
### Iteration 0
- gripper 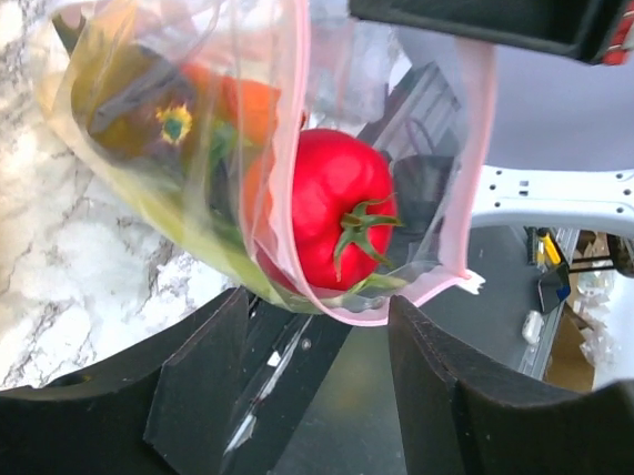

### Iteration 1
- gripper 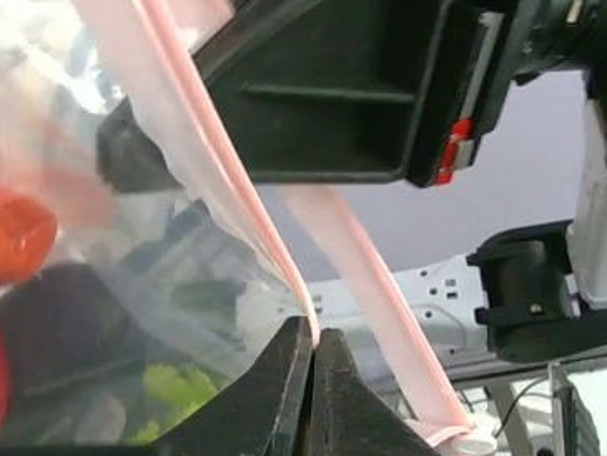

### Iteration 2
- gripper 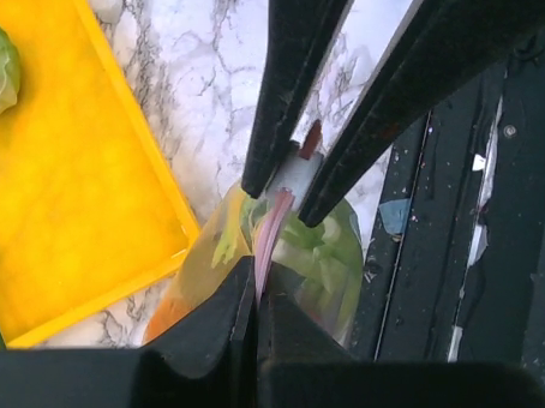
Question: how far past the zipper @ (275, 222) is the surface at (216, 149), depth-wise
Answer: The surface at (216, 149) sits 34.8 centimeters further back.

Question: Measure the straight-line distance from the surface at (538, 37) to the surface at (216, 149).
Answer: 33.8 centimeters

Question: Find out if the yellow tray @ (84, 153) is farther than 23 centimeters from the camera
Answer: Yes

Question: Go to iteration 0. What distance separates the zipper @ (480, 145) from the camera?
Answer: Somewhere near 18.4 centimeters.

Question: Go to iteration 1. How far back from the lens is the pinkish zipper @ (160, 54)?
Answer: Looks like 13.1 centimeters.

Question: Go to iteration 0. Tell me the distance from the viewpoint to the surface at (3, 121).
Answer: Its depth is about 34.3 centimeters.

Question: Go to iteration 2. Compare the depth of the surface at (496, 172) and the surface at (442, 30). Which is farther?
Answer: The surface at (496, 172) is further away.

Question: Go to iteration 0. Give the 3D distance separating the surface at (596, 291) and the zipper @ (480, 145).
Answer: Around 262.2 centimeters, point to point.

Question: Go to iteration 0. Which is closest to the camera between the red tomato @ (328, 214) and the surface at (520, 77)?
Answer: The red tomato @ (328, 214), it seems.

